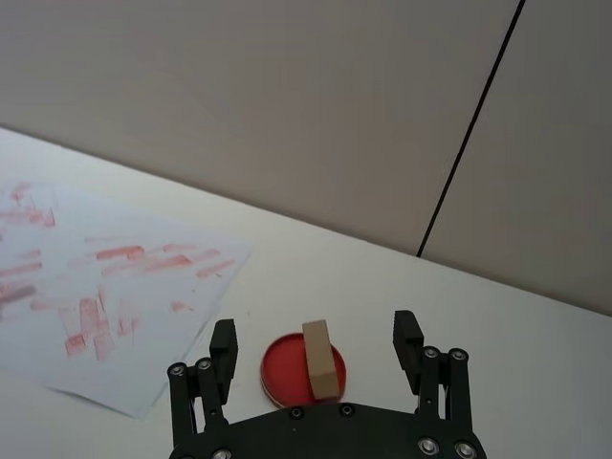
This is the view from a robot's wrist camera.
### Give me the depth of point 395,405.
0.296m.

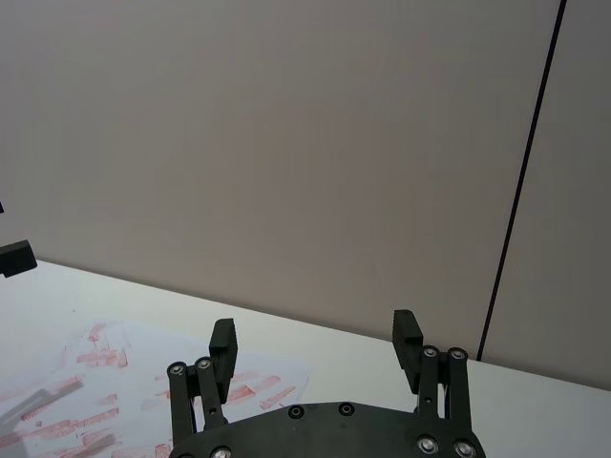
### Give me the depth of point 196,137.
0.443m.

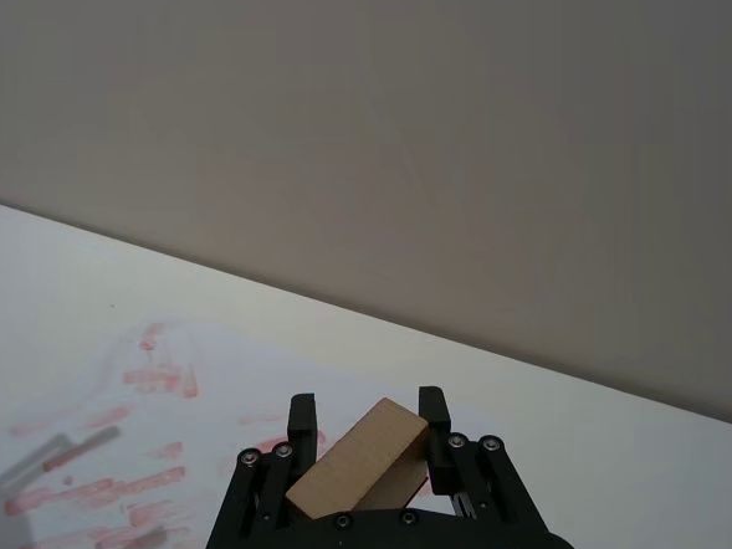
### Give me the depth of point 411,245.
0.381m.

